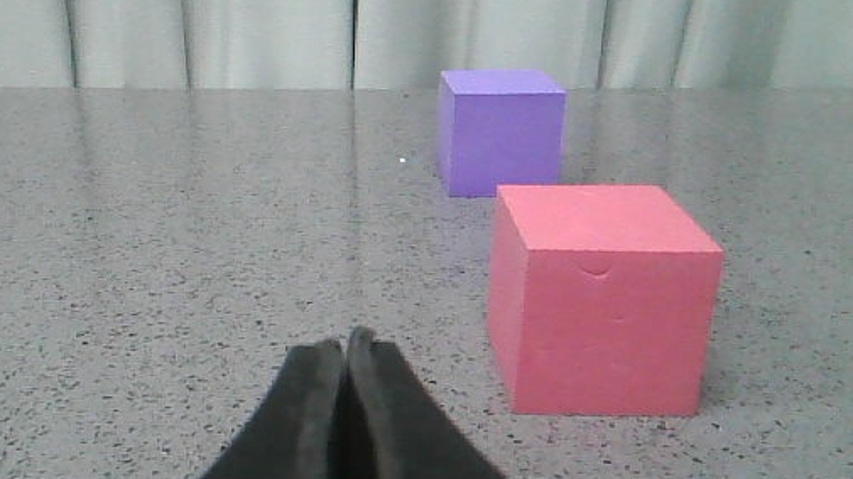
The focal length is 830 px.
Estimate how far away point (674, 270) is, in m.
0.254
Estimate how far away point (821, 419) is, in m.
0.274
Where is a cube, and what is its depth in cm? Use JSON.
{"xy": [605, 270], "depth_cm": 25.5}
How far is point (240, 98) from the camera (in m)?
0.694
